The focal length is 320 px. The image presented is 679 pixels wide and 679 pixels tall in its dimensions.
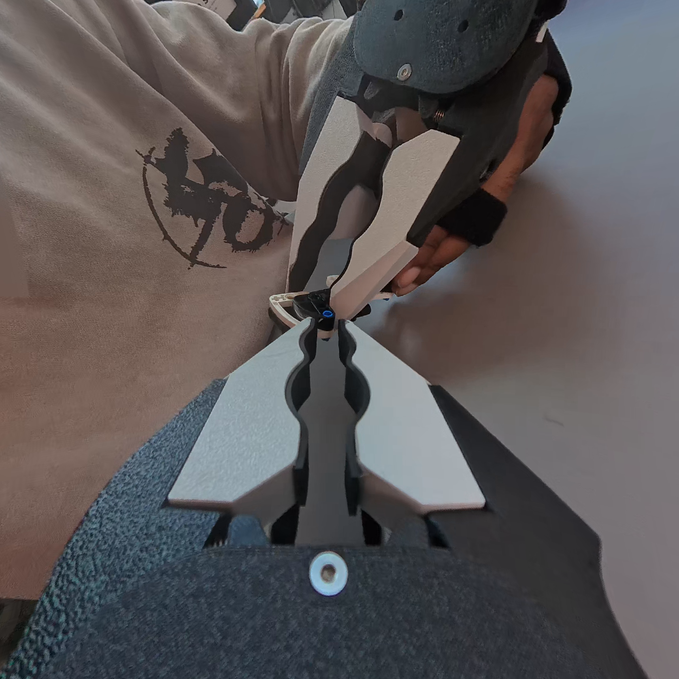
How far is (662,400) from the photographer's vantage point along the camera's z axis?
110 mm

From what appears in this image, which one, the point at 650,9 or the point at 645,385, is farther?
the point at 650,9

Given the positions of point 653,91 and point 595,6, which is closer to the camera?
point 653,91

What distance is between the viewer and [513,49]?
11.1cm

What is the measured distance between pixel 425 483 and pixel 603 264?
14.1cm

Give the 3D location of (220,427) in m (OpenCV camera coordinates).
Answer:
(-0.030, 0.022, 0.078)

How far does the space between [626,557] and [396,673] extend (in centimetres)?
9.9

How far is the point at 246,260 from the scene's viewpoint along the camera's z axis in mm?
292

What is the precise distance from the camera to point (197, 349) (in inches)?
9.52

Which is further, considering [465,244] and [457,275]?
[457,275]

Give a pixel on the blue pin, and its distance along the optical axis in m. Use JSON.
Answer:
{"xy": [326, 313], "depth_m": 0.158}

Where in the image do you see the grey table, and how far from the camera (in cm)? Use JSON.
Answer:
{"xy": [567, 340], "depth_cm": 13.7}

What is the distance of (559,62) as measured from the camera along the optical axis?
0.462 feet

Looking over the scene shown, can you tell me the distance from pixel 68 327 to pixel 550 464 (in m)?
0.275

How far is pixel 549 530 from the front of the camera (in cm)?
5.9

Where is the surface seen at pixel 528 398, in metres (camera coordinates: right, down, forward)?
(0.078, 0.025, 0.134)

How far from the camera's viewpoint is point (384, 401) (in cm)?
8.8

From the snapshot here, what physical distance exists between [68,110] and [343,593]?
345 mm

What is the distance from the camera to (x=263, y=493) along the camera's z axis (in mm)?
64
